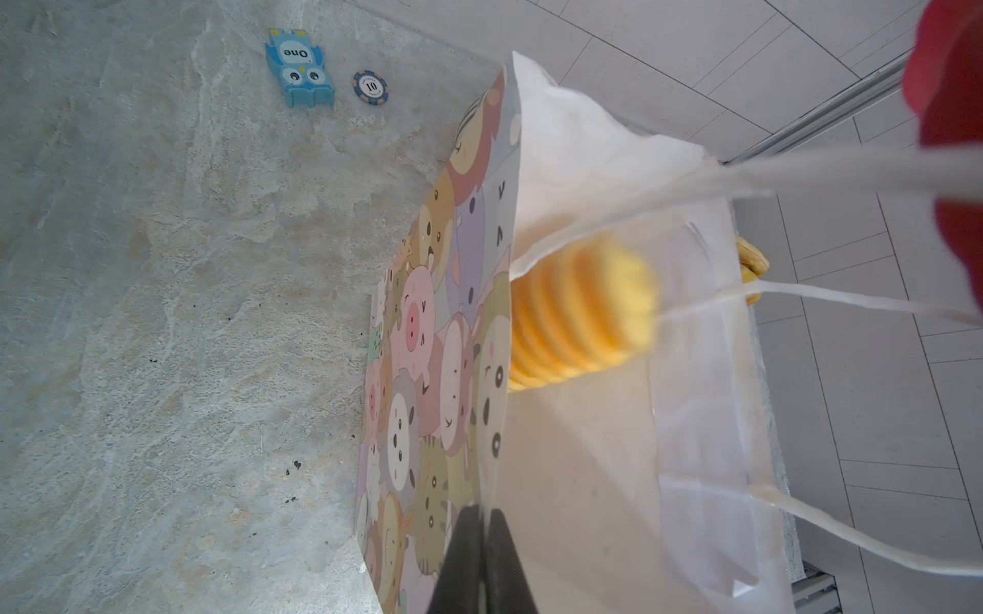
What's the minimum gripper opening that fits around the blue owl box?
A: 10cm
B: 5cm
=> B
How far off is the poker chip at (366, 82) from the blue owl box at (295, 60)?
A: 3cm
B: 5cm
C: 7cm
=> C
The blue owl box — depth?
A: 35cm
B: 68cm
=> A
